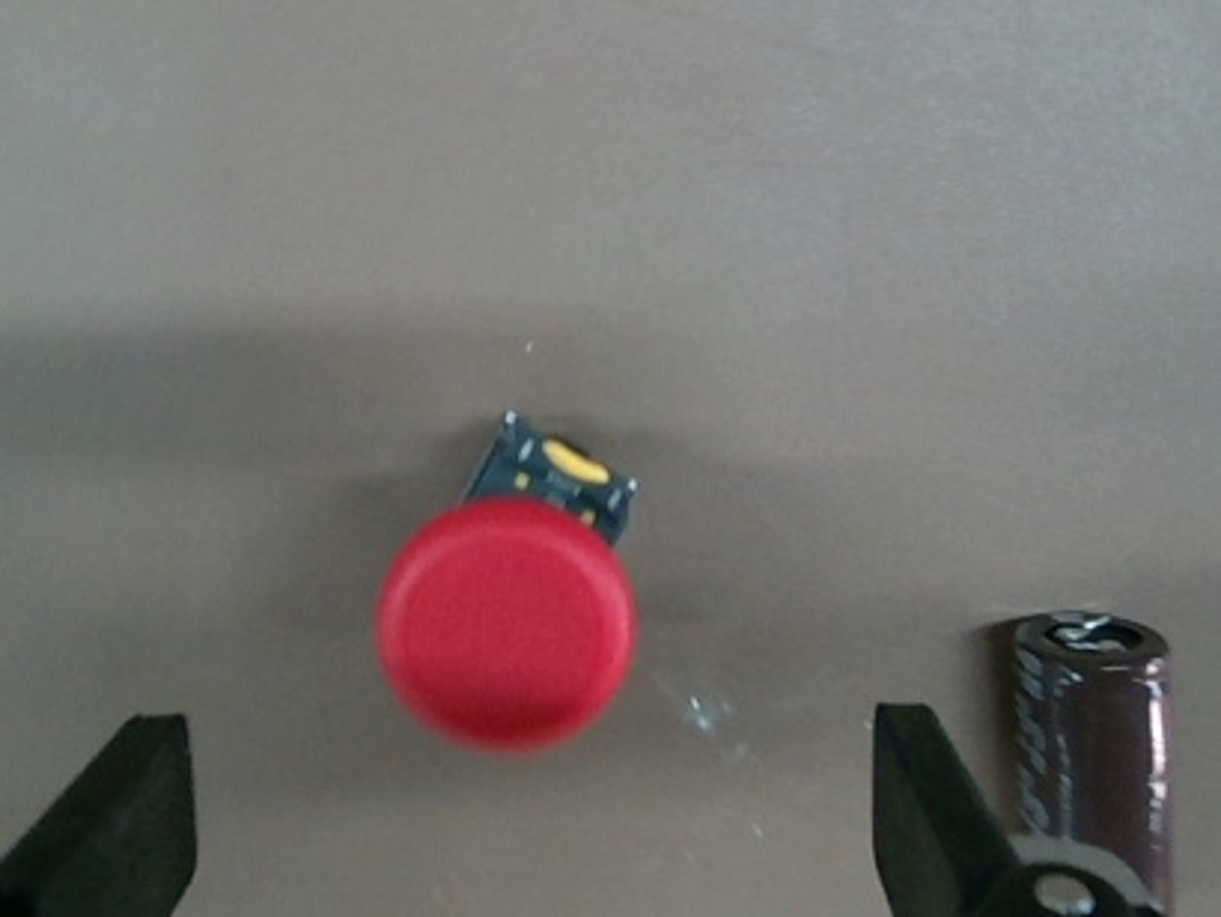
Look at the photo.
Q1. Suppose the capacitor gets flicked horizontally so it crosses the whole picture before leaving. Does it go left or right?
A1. left

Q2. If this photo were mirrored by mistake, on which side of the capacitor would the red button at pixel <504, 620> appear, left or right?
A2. right

